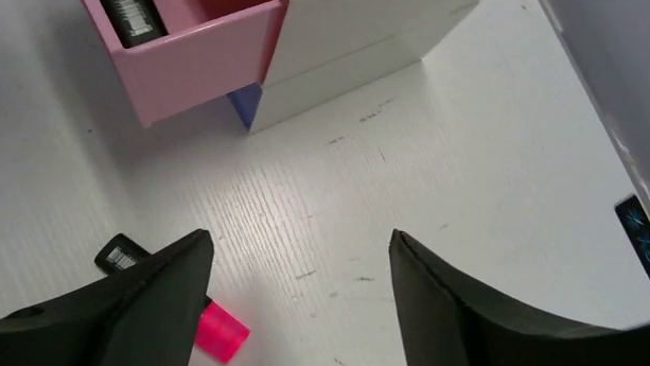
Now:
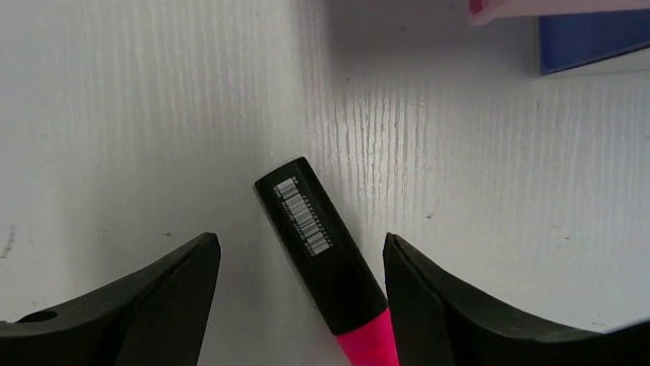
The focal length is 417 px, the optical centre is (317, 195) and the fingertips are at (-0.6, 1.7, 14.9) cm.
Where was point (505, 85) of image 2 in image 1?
[233, 145]
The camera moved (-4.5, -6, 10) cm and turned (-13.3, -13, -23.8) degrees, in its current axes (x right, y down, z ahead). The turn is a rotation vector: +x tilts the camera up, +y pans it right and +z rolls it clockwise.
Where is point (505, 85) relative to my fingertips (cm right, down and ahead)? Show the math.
Match in image 1: (233, 145)
Lens distortion: small
Corrected for the turn = (233, 145) rotated by (13.3, 13, 23.8) degrees = (373, 34)
Disparity in x = 373 - 505 = -132 px
Pixels from centre = 373 - 317 = 56 px
Depth = (focal length * move right - pixels from centre * move ahead) / disparity = (417 * (-4.5) - 56 * 10) / (-132) = (-1876.5 - 560) / (-132) = -2436.5 / (-132) = 18.5 cm
Right of the camera = (x - centre x) * depth / focal length = (505 - 317) * 18.5 / 417 = 8.3 cm
Down from the camera = (y - centre y) * depth / focal length = (85 - 195) * 18.5 / 417 = -4.9 cm
From the fingertips = (right, down, depth) - fingertips = (8.3, -4.9, 18.5) - (-0.6, 1.7, 14.9) = (8.9, -6.6, 3.6) cm
Between the fingers? no
